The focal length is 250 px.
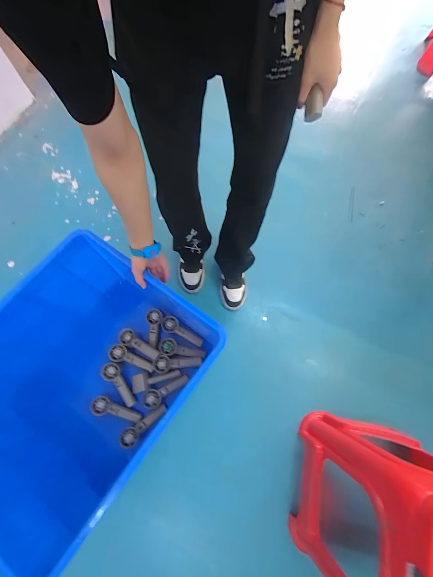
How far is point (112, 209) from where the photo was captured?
1052 millimetres

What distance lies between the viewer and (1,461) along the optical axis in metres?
0.599

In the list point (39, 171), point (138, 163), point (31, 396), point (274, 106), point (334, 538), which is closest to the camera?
point (138, 163)

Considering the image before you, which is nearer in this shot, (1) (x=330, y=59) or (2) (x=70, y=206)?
(1) (x=330, y=59)

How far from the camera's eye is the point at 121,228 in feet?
3.402

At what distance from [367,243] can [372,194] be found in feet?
0.935

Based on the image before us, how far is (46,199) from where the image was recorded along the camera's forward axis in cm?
111.3

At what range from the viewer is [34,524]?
23.42 inches

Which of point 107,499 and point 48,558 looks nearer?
point 107,499

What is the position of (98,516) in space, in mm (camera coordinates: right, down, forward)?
(-219, 422, 461)

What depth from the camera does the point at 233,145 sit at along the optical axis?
55.2cm

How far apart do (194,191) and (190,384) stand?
0.459 metres

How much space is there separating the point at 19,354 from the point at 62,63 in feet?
2.256

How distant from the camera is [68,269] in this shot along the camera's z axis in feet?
2.436

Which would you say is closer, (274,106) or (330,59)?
(330,59)

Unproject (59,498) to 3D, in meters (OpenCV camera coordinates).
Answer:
(-0.414, 0.554, 0.658)

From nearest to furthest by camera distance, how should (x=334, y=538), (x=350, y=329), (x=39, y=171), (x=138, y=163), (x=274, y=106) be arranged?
1. (x=138, y=163)
2. (x=274, y=106)
3. (x=334, y=538)
4. (x=350, y=329)
5. (x=39, y=171)

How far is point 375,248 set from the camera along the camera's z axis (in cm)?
105.1

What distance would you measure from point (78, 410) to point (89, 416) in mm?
43

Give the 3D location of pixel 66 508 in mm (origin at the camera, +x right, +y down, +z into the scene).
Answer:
(-394, 579, 654)

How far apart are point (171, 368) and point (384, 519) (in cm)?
60.2

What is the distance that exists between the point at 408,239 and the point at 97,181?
52.80 inches

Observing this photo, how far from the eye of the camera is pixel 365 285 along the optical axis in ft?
3.437
